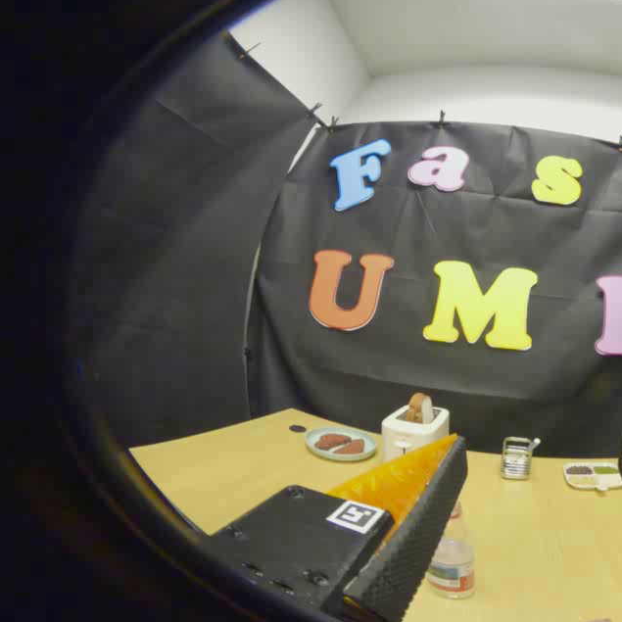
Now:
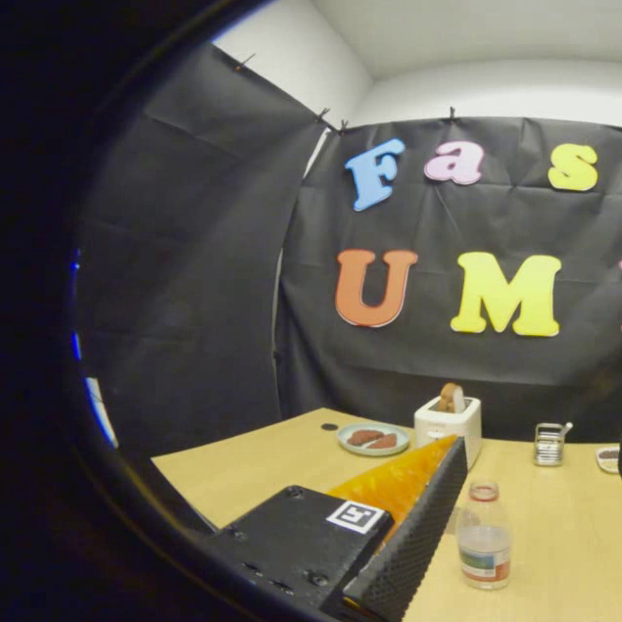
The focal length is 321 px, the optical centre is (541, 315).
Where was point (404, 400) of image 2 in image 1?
[372, 406]
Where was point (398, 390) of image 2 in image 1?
[366, 396]
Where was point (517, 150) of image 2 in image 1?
[503, 159]
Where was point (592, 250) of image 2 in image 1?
[569, 265]
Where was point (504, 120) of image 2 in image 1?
[493, 128]
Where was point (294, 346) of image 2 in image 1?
[266, 344]
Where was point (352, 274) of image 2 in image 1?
[327, 275]
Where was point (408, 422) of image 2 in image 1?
[376, 429]
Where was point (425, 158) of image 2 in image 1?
[410, 161]
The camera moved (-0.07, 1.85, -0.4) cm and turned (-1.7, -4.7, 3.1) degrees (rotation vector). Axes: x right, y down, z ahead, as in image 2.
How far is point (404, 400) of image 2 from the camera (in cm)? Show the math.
In image 1: (372, 406)
Lens distortion: too large to triangulate
Depth: about 95.3 cm
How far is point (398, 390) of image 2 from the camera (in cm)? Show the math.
In image 1: (366, 396)
Lens distortion: too large to triangulate
Depth: about 95.8 cm
